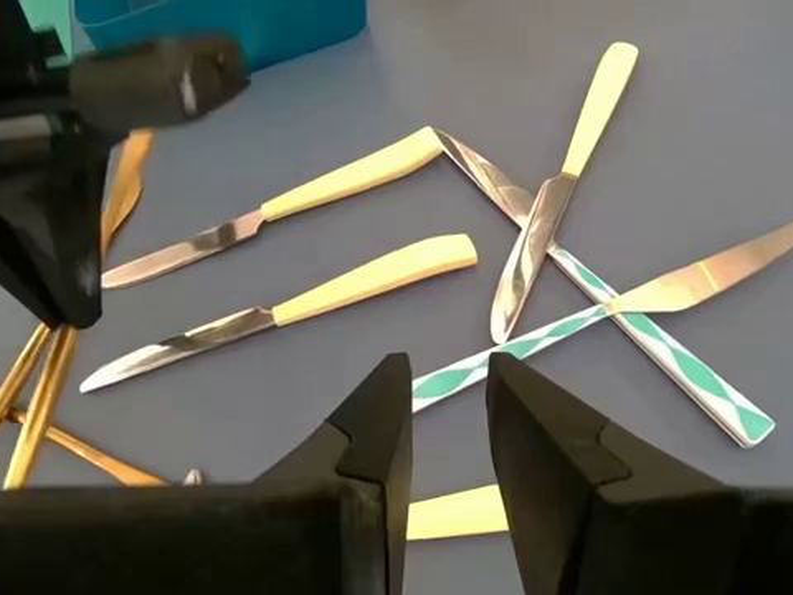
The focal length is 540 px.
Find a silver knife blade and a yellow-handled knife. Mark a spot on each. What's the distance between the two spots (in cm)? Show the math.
Silver knife blade: pixel (251, 321), depth: about 28.1 cm
Yellow-handled knife: pixel (438, 255), depth: about 27.7 cm
Offset in the image plane: about 10.3 cm
Depth offset = 28.1 - 27.7 = 0.4 cm
Total distance = sqrt(offset in the image plane^2 + depth offset^2) = sqrt(10.3^2 + 0.4^2) = 10.3 cm
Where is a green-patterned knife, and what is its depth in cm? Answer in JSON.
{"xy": [702, 280], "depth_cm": 25.7}
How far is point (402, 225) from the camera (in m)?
0.300
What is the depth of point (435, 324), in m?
0.270
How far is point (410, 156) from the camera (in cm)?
31.1
